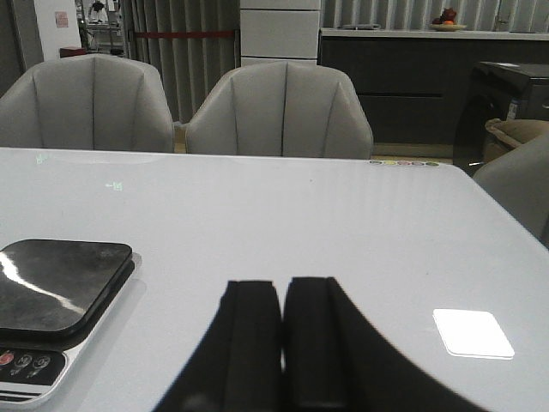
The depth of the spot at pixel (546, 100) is 1.567m.
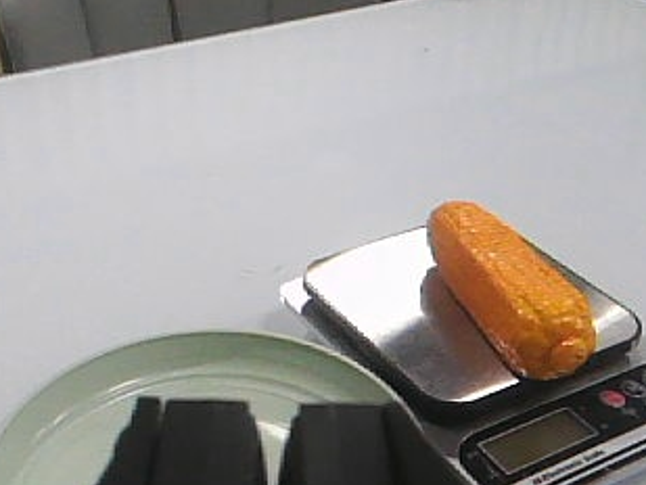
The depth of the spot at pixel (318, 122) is 0.829m.
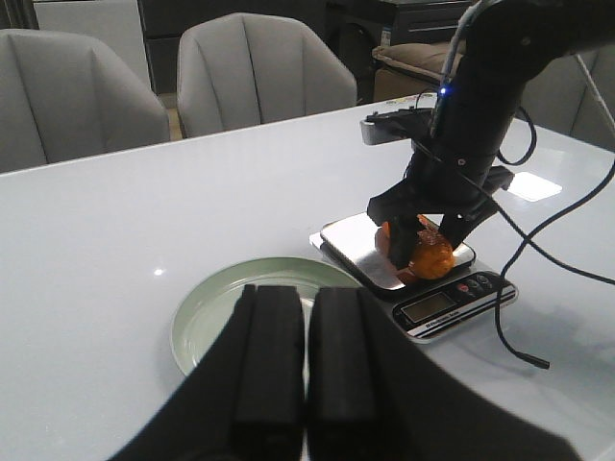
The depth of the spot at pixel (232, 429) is 0.068m.
